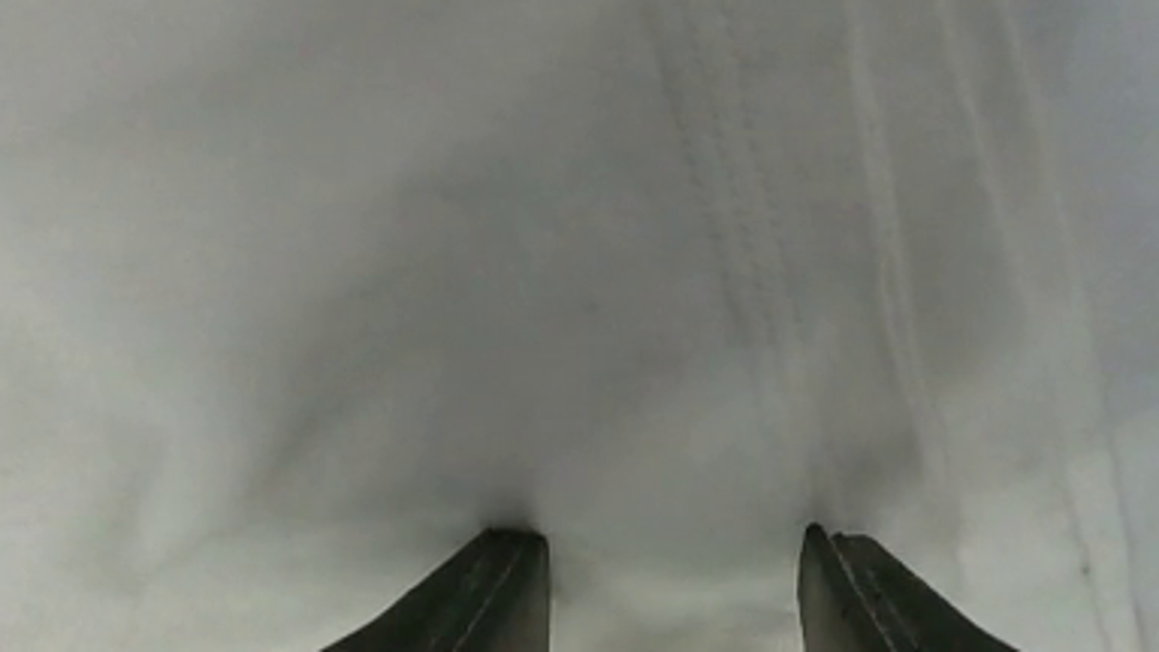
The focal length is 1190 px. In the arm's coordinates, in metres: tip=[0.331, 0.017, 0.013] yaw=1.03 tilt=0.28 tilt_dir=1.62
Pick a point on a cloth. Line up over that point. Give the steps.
Cloth: pixel (1036, 125)
Where the gripper would land: (648, 518)
Offset right in the image ≈ 0.043 m
Offset up in the image ≈ 0.050 m
Image right, in the arm's axes = (cos(yaw), sin(yaw)) = (cos(1.03), sin(1.03)) = (0.515, 0.857)
Image up, in the arm's axes = (-sin(yaw), cos(yaw)) = (-0.857, 0.515)
Move = offset right × image right + offset up × image up = 0.043 × (0.515, 0.857) + 0.050 × (-0.857, 0.515) = (-0.021, 0.063) m
New position = tip + move = (0.331, 0.017) + (-0.021, 0.063) = (0.310, 0.080) m
Length of the move = √((-0.021)² + 0.063²) = 0.066 m
Lined up before moving (within 0.02 m)? 0.066 ≥ 0.02, so no
